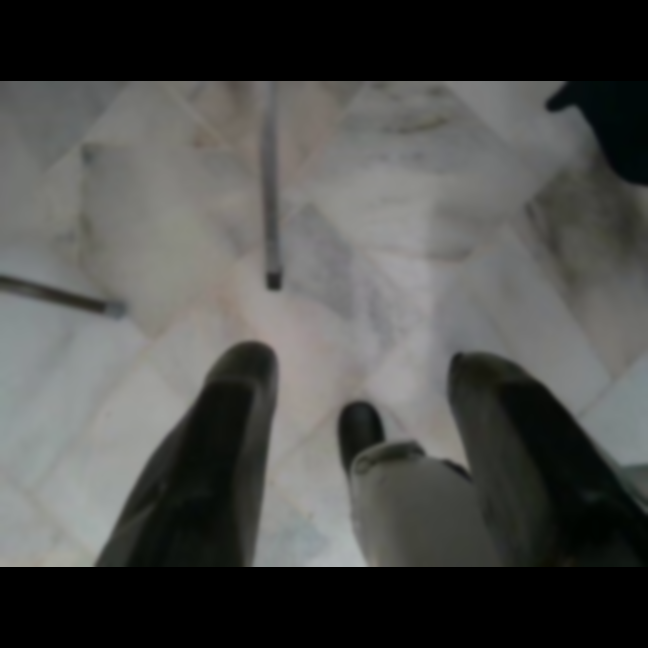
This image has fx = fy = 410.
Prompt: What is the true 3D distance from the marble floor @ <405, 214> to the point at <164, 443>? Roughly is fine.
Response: About 66 cm.

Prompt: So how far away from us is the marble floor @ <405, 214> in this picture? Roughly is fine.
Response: About 68 cm.

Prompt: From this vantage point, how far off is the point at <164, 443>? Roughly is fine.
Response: About 7 cm.

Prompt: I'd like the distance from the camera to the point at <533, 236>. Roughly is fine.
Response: About 69 cm.

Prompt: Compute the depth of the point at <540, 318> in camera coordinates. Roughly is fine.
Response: About 67 cm.

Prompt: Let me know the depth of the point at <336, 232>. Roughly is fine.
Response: About 67 cm.

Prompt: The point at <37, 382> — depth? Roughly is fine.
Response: About 63 cm.

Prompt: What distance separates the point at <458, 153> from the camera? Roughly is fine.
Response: About 70 cm.

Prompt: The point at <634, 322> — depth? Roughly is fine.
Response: About 68 cm.

